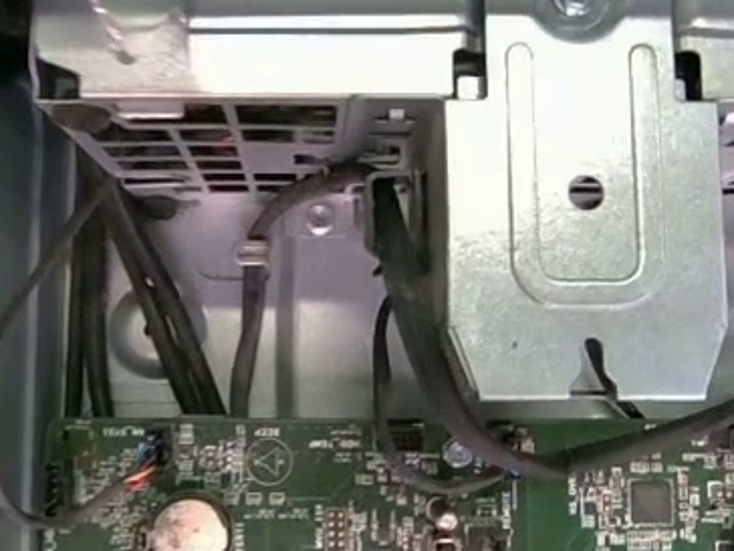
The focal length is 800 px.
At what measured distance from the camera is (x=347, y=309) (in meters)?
0.233

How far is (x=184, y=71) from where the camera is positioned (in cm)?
14.0

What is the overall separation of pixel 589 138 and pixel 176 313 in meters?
0.127

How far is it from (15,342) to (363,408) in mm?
96

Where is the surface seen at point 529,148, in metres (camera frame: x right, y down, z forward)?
(0.028, -0.022, 0.142)

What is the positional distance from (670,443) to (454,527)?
0.060m

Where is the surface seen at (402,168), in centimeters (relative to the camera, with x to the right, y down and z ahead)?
(0.7, -2.1, 16.1)

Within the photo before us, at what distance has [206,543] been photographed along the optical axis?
203 mm

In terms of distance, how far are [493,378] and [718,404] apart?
0.129 meters

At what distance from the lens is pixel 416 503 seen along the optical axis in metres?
0.215

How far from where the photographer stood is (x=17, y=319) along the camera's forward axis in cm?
19.5

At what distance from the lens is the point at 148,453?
19.3 cm

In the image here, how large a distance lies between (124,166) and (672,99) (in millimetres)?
123

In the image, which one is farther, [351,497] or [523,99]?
[351,497]

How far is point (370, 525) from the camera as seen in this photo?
8.40 inches

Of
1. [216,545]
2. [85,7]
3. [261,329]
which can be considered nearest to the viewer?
[85,7]

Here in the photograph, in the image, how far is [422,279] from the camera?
15.0 centimetres

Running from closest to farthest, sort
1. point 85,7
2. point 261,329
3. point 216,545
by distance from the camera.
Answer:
point 85,7 → point 216,545 → point 261,329

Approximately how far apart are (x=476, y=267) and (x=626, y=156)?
0.107 feet

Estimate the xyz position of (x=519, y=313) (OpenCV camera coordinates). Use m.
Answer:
(0.026, 0.007, 0.139)

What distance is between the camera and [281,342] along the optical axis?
23.1 cm

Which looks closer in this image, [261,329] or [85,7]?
[85,7]

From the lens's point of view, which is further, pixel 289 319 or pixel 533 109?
pixel 289 319
